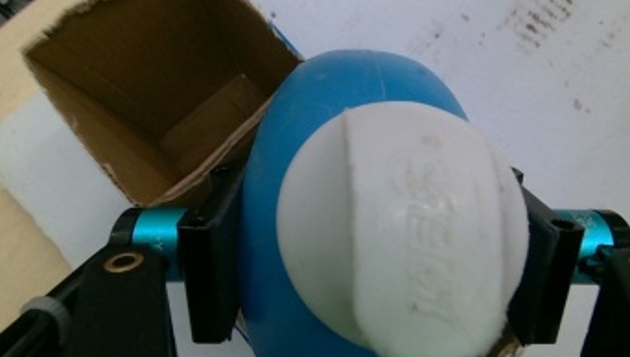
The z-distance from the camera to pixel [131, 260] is 0.07 metres.
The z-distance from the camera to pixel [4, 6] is 1.13 metres.
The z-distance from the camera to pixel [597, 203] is 0.33 metres.
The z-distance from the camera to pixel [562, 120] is 0.34 metres.
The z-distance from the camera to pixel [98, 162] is 0.17 metres.
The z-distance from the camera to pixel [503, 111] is 0.34 metres.
